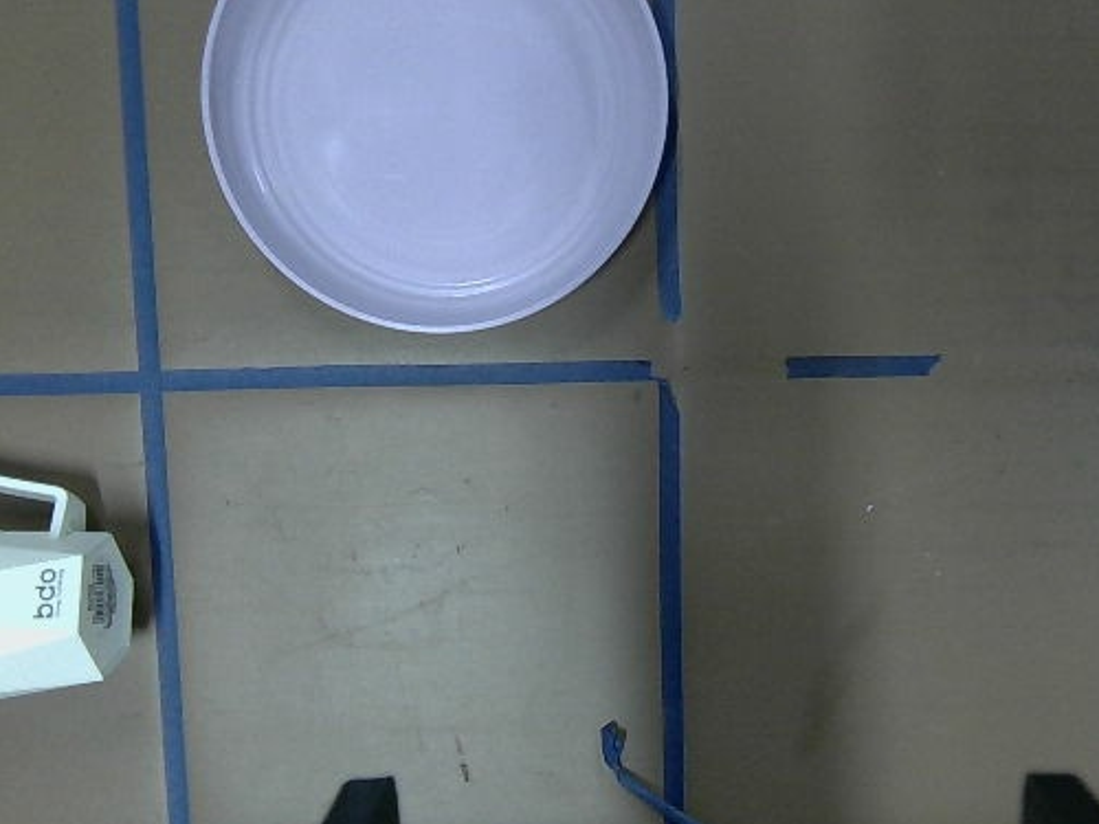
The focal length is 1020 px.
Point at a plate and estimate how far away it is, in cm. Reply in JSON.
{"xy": [438, 93], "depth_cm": 45.9}
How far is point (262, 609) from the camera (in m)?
0.485
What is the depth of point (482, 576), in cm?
48.7
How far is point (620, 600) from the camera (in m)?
0.492
